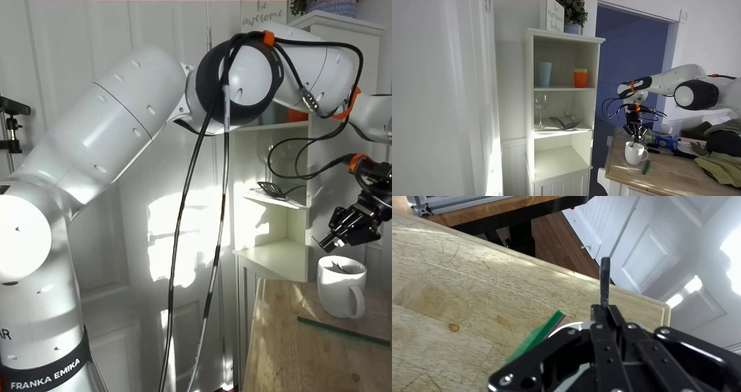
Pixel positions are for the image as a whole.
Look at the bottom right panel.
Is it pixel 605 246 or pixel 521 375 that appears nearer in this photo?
pixel 521 375

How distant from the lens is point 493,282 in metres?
0.338

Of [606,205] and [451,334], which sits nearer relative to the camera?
[451,334]

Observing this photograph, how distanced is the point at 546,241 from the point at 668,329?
1.587 meters

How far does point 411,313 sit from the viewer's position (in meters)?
0.298

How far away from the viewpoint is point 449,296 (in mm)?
318

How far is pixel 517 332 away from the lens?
30.3cm

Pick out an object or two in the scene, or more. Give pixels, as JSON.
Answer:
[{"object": "cup", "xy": [579, 325]}]

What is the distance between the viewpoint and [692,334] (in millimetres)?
1001

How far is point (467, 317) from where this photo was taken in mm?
305

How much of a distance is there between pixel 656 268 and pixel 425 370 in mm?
1074

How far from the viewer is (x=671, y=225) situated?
35.90 inches

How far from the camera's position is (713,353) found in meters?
0.100

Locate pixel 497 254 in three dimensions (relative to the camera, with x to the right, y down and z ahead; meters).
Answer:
(-0.127, -0.074, 0.366)

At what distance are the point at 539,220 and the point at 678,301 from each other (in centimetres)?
127.4

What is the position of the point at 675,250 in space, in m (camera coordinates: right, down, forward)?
(0.504, -0.208, 0.938)

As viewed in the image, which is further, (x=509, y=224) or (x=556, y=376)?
(x=509, y=224)

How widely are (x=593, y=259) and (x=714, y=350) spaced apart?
4.993 feet
